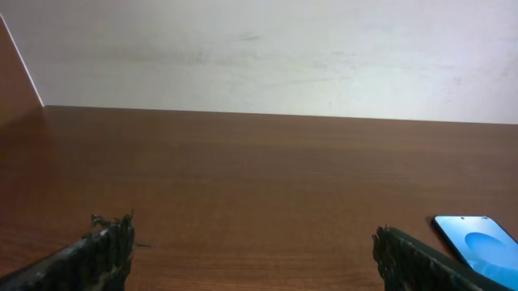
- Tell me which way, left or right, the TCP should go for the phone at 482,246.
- Right
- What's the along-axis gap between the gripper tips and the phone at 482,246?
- 14.6 cm
